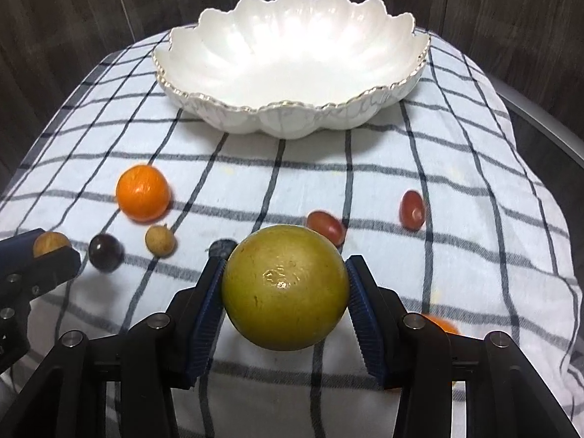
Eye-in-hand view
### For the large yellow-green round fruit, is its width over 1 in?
yes

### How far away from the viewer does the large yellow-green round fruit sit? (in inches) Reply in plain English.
I'd estimate 3.4 in.

